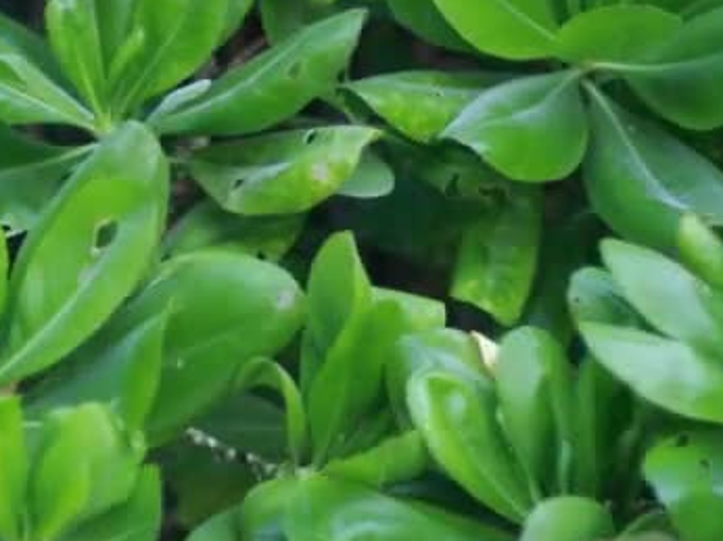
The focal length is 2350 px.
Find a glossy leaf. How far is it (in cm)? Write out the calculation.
Position in the image: (82, 255)
Endpoints: (1, 383), (153, 138)
Size in the image = √((153 − 1)² + (383 − 138)²) = 288 px
True size ≈ 7.8 cm
Depth = focal length × true size / size in the image = 2350 × 7.8 / 288 = 63.6 cm
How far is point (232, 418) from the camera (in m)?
0.710
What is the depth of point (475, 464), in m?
0.622
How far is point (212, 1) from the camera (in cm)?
70.4
